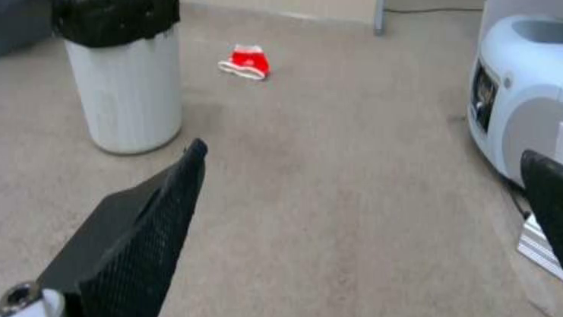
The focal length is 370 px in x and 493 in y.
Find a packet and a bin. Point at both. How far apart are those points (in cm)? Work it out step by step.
Packet: at (245, 61), depth ~ 113.9 cm
Bin: at (121, 69), depth ~ 71.1 cm
Offset in the image plane ~ 16.7 cm
Depth offset = 113.9 - 71.1 = 42.8 cm
Total distance = sqrt(offset in the image plane**2 + depth offset**2) = sqrt(16.7**2 + 42.8**2) = 45.9 cm
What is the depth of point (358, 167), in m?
0.82
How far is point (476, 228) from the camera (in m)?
0.69
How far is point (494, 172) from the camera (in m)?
0.84
